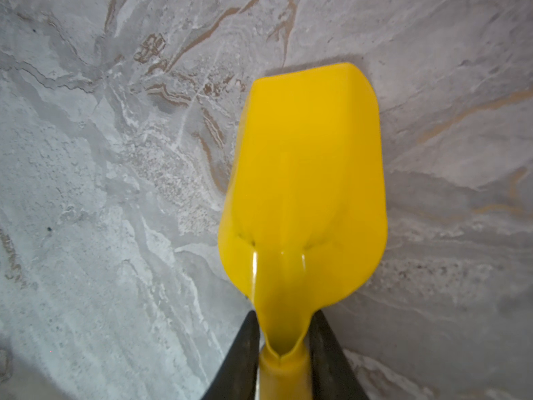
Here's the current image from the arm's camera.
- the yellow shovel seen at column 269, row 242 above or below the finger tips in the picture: above
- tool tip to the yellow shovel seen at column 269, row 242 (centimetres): 4
